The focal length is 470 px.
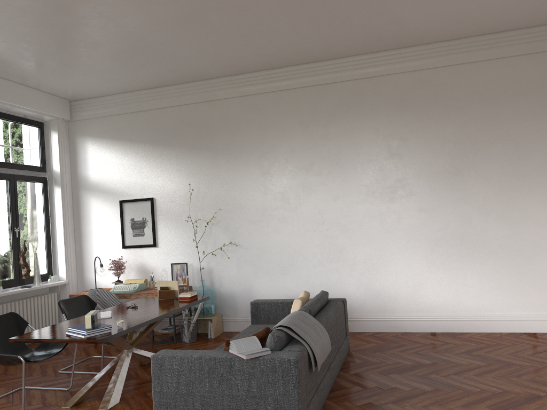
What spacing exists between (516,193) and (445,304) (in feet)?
5.76

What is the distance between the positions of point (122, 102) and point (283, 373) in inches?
236

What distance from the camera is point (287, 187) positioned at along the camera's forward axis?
23.5 feet

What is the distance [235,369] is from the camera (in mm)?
3632

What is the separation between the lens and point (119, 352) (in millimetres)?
6552

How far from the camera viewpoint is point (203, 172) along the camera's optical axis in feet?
24.8

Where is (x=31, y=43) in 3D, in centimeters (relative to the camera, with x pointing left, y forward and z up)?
(291, 569, 207)

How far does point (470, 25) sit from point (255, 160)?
3453 millimetres

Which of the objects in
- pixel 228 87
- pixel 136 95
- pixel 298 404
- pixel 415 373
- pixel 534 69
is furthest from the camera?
pixel 136 95

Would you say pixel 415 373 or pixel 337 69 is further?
pixel 337 69

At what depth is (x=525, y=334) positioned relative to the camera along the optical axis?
20.0ft

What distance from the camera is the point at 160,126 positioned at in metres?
7.78

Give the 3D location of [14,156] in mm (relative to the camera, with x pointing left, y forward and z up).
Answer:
(4093, 7490, 928)

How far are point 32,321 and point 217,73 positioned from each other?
4808 mm

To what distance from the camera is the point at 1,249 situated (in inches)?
281

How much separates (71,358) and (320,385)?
3855 millimetres

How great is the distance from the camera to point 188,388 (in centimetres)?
374

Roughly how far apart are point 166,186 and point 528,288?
18.1ft

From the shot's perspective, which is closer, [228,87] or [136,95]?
[228,87]

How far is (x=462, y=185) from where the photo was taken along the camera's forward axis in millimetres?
6462

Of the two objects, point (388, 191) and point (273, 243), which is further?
point (273, 243)

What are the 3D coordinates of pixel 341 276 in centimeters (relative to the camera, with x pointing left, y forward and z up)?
(-100, 694, -89)

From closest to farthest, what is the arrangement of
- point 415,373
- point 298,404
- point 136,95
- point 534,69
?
point 298,404 < point 415,373 < point 534,69 < point 136,95
